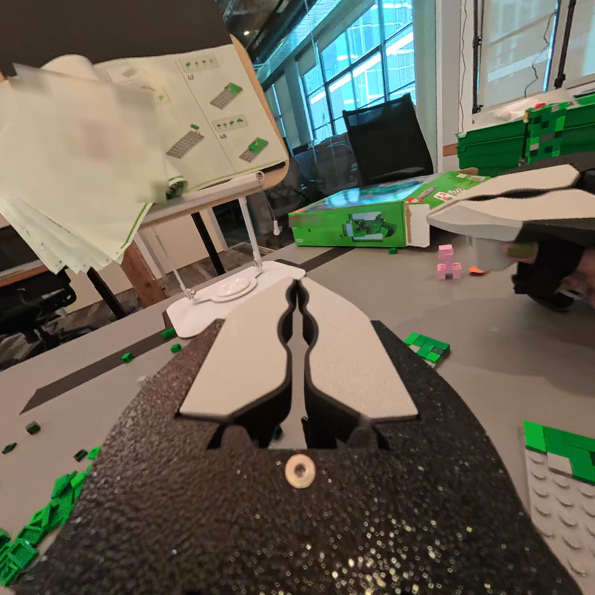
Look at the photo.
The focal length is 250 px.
What's the z-distance of point (273,200) from the camera, in cm? Just the number.
326.1
What's the z-distance of point (415,421) from the camera, in cm? Just the number.
6.3
What's the z-distance of point (162,400) from the camera, in cm? Just the number.
6.7
What's the z-distance of point (502,429) from the camera, in cm? Just the number.
14.9
